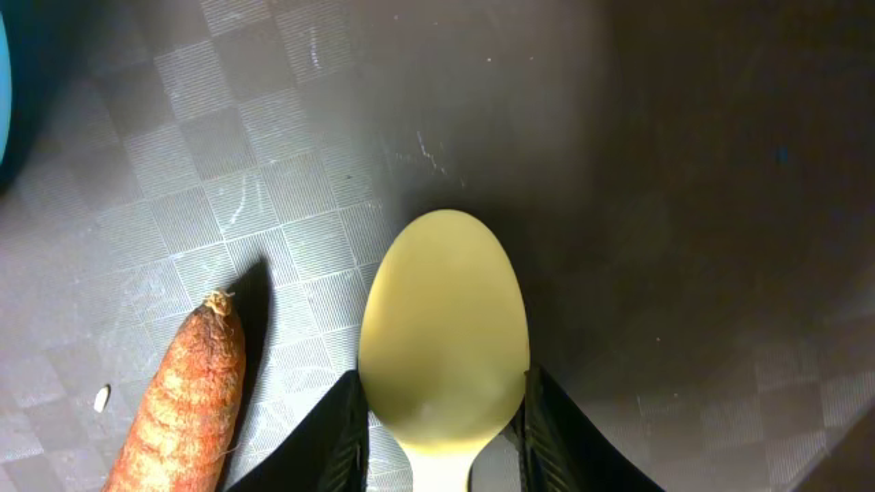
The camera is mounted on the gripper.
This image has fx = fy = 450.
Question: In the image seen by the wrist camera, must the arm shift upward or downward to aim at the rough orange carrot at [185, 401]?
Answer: up

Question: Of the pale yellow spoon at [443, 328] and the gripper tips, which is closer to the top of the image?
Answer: the pale yellow spoon at [443, 328]

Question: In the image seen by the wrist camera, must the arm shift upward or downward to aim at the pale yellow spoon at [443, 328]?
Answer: up

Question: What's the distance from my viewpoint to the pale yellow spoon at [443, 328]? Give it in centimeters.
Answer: 8.4 cm

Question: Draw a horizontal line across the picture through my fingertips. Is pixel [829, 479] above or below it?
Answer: below

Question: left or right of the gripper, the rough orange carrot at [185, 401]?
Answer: left

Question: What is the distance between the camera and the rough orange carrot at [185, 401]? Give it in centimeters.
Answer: 8.0 cm

